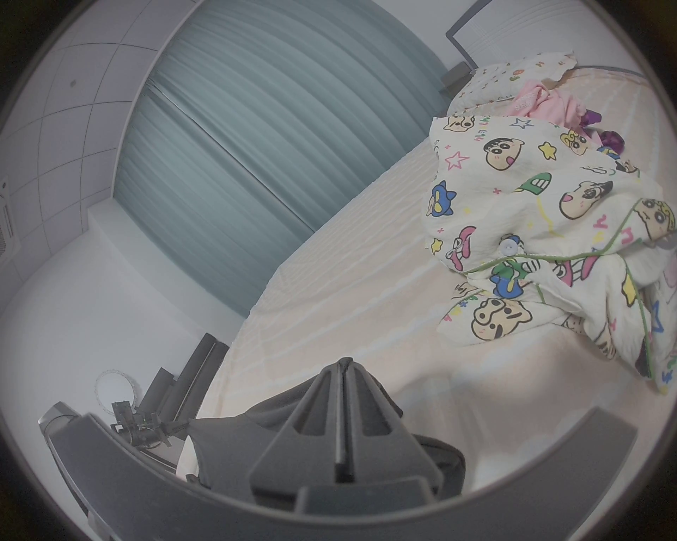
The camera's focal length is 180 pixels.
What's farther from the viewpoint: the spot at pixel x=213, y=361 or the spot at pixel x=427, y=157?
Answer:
the spot at pixel x=213, y=361
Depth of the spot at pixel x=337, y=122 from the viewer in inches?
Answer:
~43.1 inches
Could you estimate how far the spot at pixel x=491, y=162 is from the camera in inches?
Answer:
~5.0 inches
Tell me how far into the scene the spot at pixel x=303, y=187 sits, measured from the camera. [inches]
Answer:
~53.7 inches
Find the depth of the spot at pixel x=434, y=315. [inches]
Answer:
~7.3 inches
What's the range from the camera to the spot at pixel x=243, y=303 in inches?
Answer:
~84.3 inches
